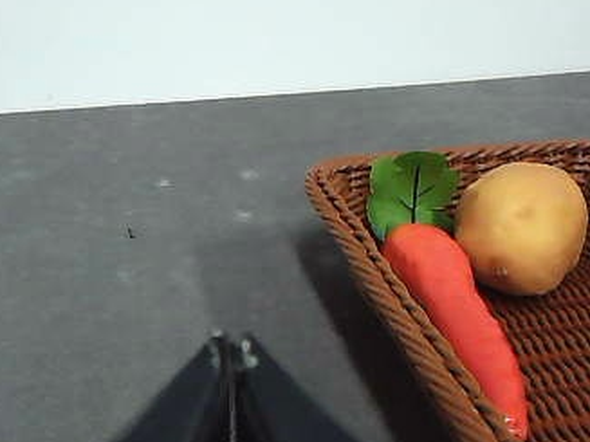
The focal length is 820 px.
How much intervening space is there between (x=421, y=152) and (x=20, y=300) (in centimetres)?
23.0

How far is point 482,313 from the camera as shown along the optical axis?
366 millimetres

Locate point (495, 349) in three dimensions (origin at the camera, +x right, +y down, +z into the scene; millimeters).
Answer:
(81, 52, 342)

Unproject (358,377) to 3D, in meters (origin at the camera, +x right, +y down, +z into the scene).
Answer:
(0.029, 0.073, 0.387)

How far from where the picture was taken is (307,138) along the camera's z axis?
0.678 metres

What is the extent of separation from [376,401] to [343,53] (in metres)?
0.478

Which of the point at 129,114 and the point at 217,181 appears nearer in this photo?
the point at 217,181

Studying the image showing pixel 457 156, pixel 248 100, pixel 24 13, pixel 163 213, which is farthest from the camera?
pixel 248 100

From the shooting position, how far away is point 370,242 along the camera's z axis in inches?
14.69

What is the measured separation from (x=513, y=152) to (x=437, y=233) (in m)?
0.100

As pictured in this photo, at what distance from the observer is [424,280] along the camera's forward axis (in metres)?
0.385

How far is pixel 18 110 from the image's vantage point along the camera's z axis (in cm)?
72.5

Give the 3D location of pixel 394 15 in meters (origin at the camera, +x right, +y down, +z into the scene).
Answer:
(0.094, -0.195, 0.781)

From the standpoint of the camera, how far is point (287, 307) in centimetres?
44.0

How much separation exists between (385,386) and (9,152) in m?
0.392

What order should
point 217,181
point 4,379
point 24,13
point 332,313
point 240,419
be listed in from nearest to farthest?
point 240,419 < point 4,379 < point 332,313 < point 217,181 < point 24,13

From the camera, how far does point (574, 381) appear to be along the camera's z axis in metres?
0.366

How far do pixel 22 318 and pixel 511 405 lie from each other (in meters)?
0.247

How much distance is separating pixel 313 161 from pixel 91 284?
9.18 inches

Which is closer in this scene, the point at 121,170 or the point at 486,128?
the point at 121,170

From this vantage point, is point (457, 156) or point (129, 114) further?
point (129, 114)

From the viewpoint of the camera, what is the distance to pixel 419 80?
81.9 centimetres

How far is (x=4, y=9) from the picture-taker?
683 millimetres
